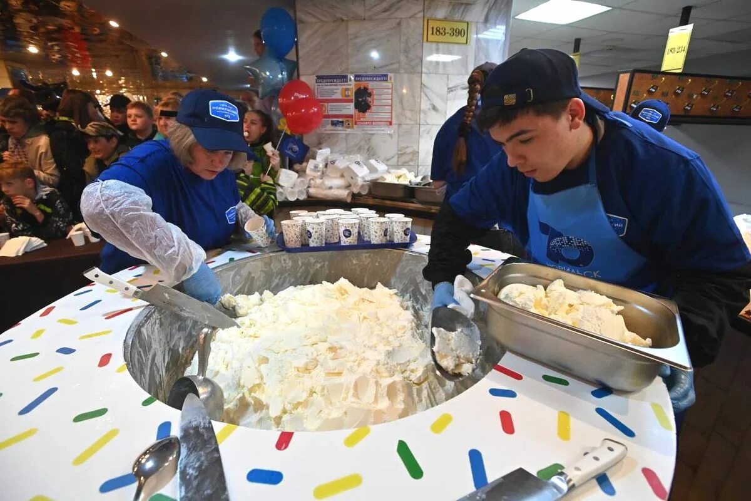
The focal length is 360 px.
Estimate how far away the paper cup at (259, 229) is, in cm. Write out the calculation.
Endpoints: (250, 218), (269, 245)
True size ≈ 16.4 cm
Apparent size = √((269 − 250)² + (245 − 218)²) = 33 px
Depth = focal length × true size ÷ apparent size = 360 × 16.4 ÷ 33 = 178.9 cm
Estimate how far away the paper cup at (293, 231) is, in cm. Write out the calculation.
Endpoints: (292, 219), (292, 248)
True size ≈ 13.9 cm
Apparent size = 248 − 219 = 29 px
Depth = focal length × true size ÷ apparent size = 360 × 13.9 ÷ 29 = 172.6 cm
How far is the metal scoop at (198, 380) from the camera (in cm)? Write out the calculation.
Endpoints: (204, 328), (179, 410)
True size ≈ 22.3 cm
Apparent size = √((204 − 179)² + (410 − 328)²) = 86 px
Depth = focal length × true size ÷ apparent size = 360 × 22.3 ÷ 86 = 93.3 cm
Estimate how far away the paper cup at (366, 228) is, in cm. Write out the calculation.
Endpoints: (374, 211), (363, 240)
True size ≈ 15.9 cm
Apparent size = √((374 − 363)² + (240 − 211)²) = 31 px
Depth = focal length × true size ÷ apparent size = 360 × 15.9 ÷ 31 = 184.6 cm
